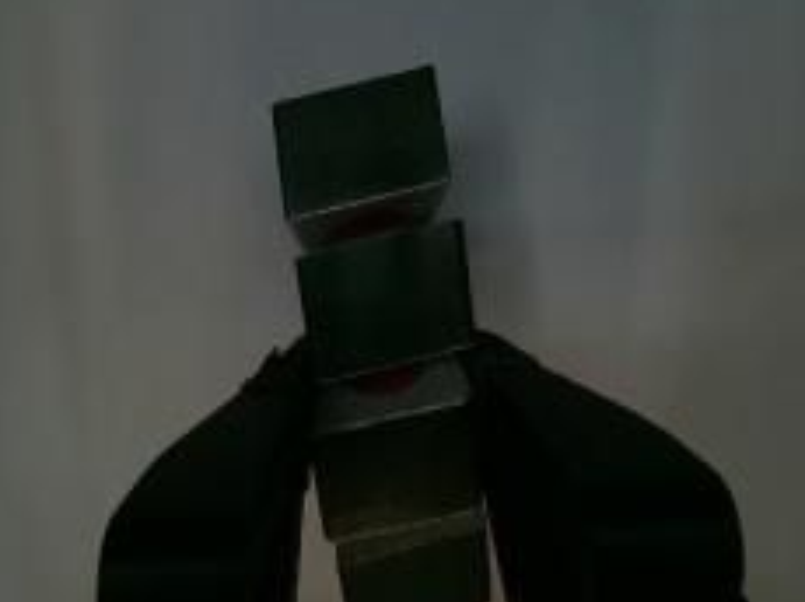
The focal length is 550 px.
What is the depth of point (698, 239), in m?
0.151
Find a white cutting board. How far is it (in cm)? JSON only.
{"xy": [628, 127], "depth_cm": 15.0}
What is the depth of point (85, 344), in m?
0.177
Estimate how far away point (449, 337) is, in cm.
10.7
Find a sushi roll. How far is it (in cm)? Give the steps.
Position in the image: (376, 267)
Opposite edges: (305, 318), (466, 286)
Apparent size = sqrt((466 - 305)^2 + (318 - 286)^2) = 164 px
Physical size: about 3.2 cm
Depth = focal length * physical size / apparent size = 550 * 3.2 / 164 = 10.7 cm
